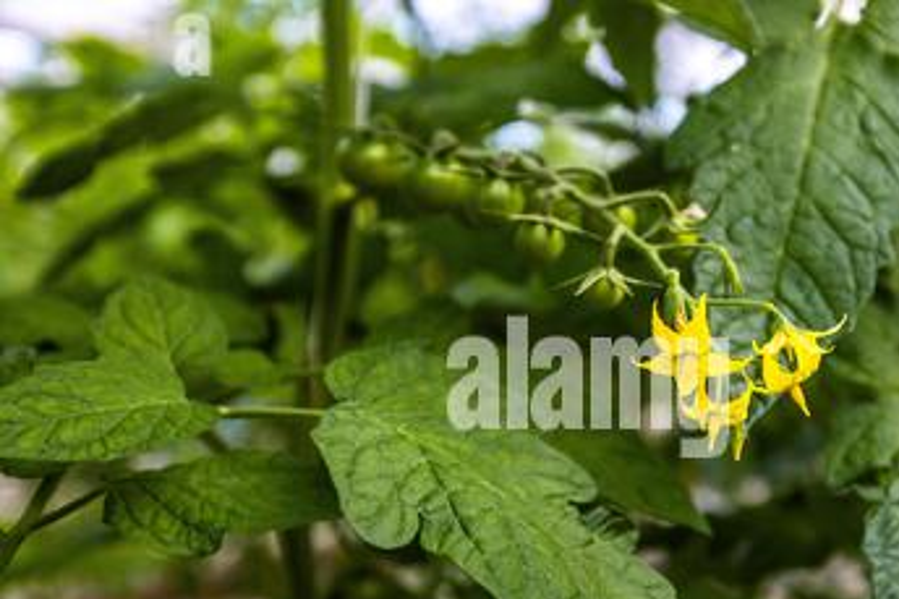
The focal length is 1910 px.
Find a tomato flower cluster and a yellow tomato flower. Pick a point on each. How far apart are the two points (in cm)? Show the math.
Tomato flower cluster: pixel (607, 283), depth ≈ 37.7 cm
Yellow tomato flower: pixel (688, 354), depth ≈ 35.8 cm
Difference in the image plane ≈ 2.1 cm
Depth difference = 37.7 - 35.8 = 1.9 cm
Total distance = √(difference in the image plane² + depth difference²) = √(2.1² + 1.9²) = 2.8 cm
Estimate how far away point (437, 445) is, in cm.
36.4
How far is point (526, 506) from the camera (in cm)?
35.8
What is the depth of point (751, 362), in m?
0.37
